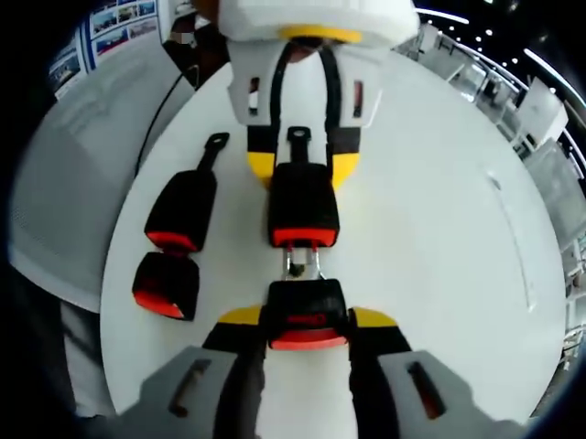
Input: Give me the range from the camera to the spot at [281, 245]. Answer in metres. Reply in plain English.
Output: It's about 0.143 m away.
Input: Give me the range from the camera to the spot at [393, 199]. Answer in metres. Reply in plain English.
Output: It's about 0.183 m away.
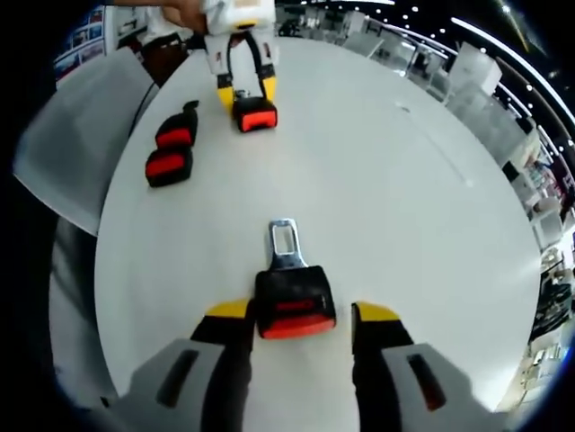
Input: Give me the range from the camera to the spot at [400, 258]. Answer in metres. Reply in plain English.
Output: It's about 0.161 m away.
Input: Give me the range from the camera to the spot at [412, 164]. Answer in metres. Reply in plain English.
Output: It's about 0.245 m away.
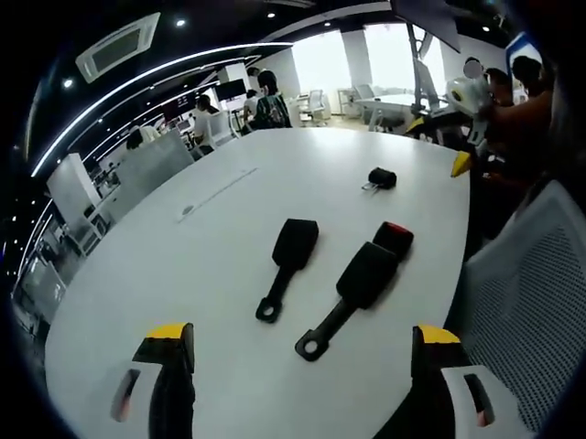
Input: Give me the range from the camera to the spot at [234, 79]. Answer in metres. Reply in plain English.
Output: It's about 3.263 m away.
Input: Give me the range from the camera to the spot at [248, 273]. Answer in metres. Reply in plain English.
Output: It's about 0.277 m away.
